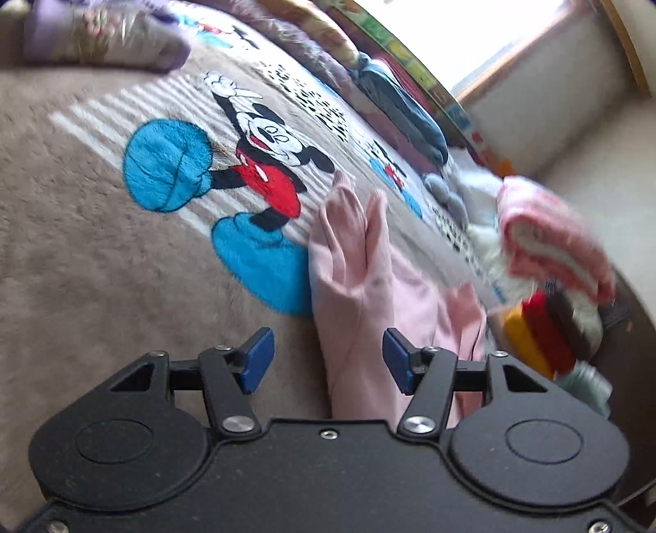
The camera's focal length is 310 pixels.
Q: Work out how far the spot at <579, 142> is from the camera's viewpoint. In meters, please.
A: 1.505 meters or so.
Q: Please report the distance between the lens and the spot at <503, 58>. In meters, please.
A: Around 1.317 meters.
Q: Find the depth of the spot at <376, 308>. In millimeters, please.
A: 200 millimeters from the camera.
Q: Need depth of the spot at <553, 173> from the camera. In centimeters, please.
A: Somewhere near 162.0 centimeters.
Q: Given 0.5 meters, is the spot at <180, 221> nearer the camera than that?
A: Yes
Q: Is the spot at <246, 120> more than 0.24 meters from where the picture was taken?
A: Yes
